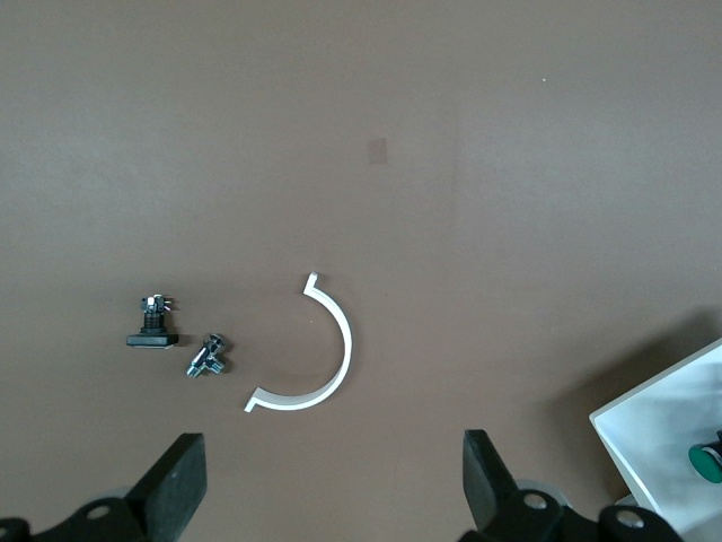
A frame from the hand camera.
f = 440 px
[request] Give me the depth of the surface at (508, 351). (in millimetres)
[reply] 561 mm
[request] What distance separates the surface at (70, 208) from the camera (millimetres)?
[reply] 531 mm
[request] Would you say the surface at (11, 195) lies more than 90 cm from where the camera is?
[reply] nope
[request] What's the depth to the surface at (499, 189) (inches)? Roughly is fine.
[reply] 21 in
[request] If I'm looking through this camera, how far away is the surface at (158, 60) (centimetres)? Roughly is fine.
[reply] 51 cm
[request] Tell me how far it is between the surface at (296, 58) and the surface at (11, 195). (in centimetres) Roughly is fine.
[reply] 38 cm
